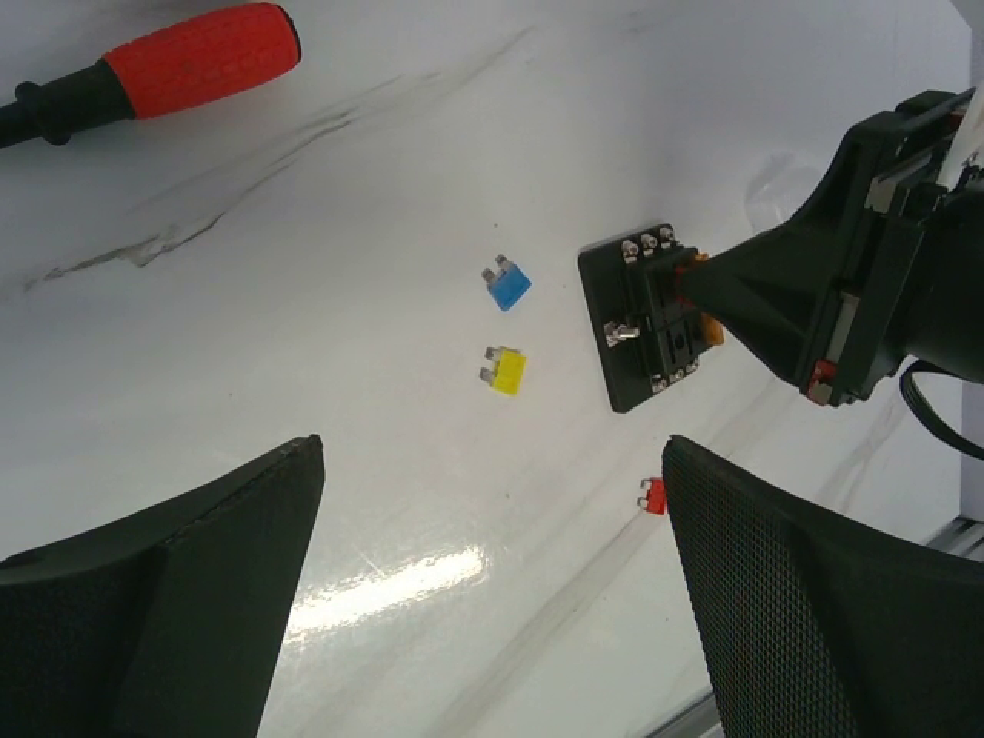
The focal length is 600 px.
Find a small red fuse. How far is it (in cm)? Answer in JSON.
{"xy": [654, 503], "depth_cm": 33.5}
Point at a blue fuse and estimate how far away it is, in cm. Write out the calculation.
Position in the image: (508, 283)
Opposite edges: (491, 270), (518, 297)
Span in pixels = sqrt((518 - 491)^2 + (297 - 270)^2) = 38 px
True span ≈ 1.7 cm
Distance from the camera = focal length * true span / span in pixels = 600 * 1.7 / 38 = 26.8 cm
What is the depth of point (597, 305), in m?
0.296
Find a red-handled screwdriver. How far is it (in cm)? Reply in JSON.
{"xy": [217, 54], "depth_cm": 17.9}
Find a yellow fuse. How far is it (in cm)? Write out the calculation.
Position in the image: (503, 377)
Opposite edges: (497, 389), (508, 349)
Span in pixels = sqrt((508 - 497)^2 + (389 - 349)^2) = 41 px
True span ≈ 1.9 cm
Distance from the camera = focal length * true span / span in pixels = 600 * 1.9 / 41 = 27.8 cm
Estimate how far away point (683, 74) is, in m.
0.333
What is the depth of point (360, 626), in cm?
23.8
